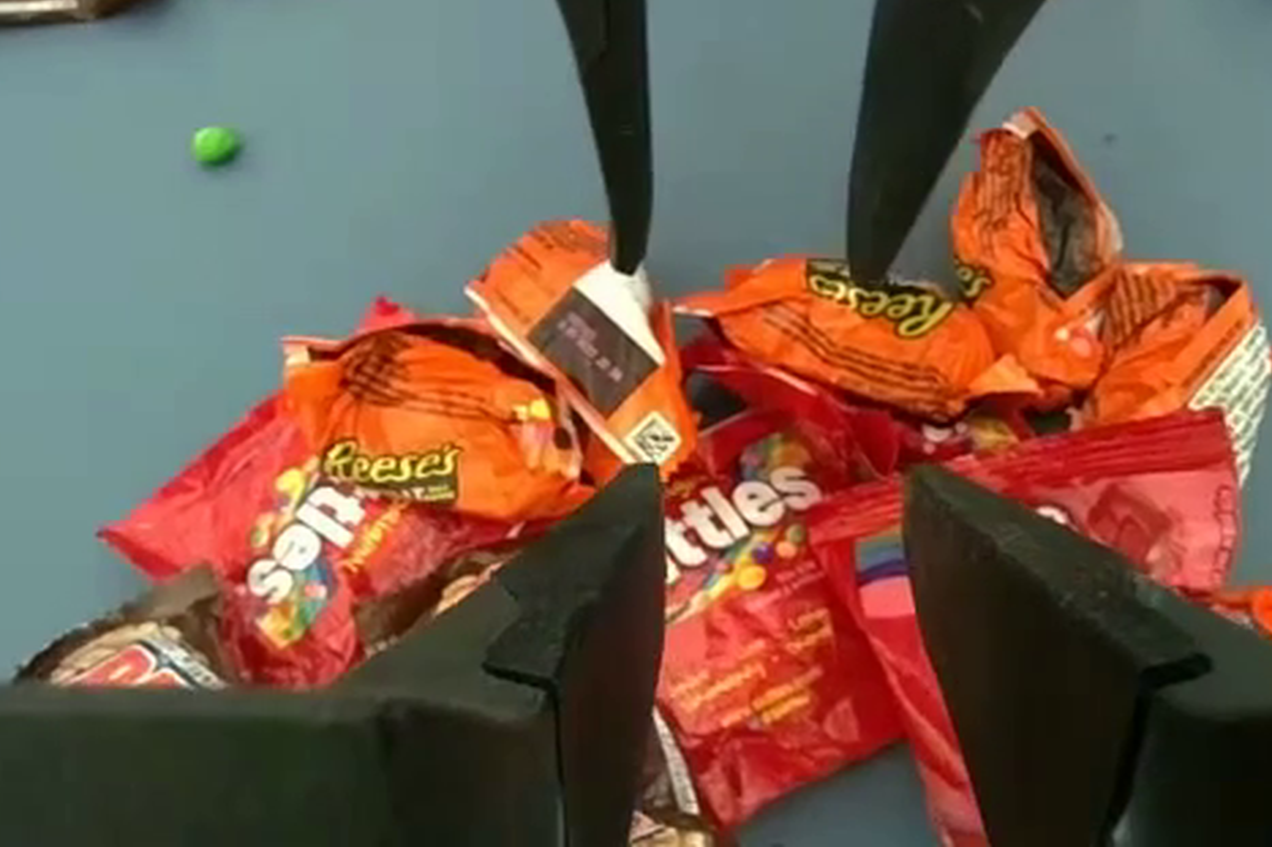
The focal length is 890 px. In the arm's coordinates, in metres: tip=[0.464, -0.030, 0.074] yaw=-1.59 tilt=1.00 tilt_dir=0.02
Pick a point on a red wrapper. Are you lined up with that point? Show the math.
Red wrapper: pixel (772, 698)
Where the gripper would land if lowered straight down: (780, 683)
Gap right in the image ≈ -0.002 m
Gap up in the image ≈ -0.003 m
Image right, in the arm's axes = (cos(yaw), sin(yaw)) = (cos(-1.59), sin(-1.59)) = (-0.019, -1.000)
Image up, in the arm's axes = (-sin(yaw), cos(yaw)) = (1.000, -0.019)
Move = gap right × image right + gap up × image up = -0.002 × (-0.019, -1.000) + (-0.003) × (1.000, -0.019) = (-0.003, 0.002) m
New position = tip + move = (0.464, -0.030) + (-0.003, 0.002) = (0.461, -0.028) m
Length of the move = √((-0.003)² + 0.002²) = 0.004 m
Lined up (within 0.02 m)? 0.004 < 0.02, so yes
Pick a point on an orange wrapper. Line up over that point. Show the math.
Orange wrapper: pixel (889, 341)
Where the gripper would land if lowered straight down: (780, 683)
Gap right in the image ≈ 0.024 m
Gap up in the image ≈ 0.059 m
Image right, in the arm's axes = (cos(yaw), sin(yaw)) = (cos(-1.59), sin(-1.59)) = (-0.019, -1.000)
Image up, in the arm's axes = (-sin(yaw), cos(yaw)) = (1.000, -0.019)
Move = gap right × image right + gap up × image up = 0.024 × (-0.019, -1.000) + 0.059 × (1.000, -0.019) = (0.059, -0.025) m
New position = tip + move = (0.464, -0.030) + (0.059, -0.025) = (0.523, -0.055) m
Length of the move = √(0.059² + (-0.025)²) = 0.064 m
Lined up before moving (within 0.02 m)? 0.064 ≥ 0.02, so no
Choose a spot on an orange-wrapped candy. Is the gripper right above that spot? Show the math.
Orange-wrapped candy: pixel (1033, 221)
Where the gripper would land if lowered straight down: (780, 683)
Gap right in the image ≈ 0.065 m
Gap up in the image ≈ 0.103 m
Image right, in the arm's axes = (cos(yaw), sin(yaw)) = (cos(-1.59), sin(-1.59)) = (-0.019, -1.000)
Image up, in the arm's axes = (-sin(yaw), cos(yaw)) = (1.000, -0.019)
Move = gap right × image right + gap up × image up = 0.065 × (-0.019, -1.000) + 0.103 × (1.000, -0.019) = (0.102, -0.067) m
New position = tip + move = (0.464, -0.030) + (0.102, -0.067) = (0.566, -0.097) m
Length of the move = √(0.102² + (-0.067)²) = 0.122 m
Lined up (within 0.02 m)? 0.122 ≥ 0.02, so no
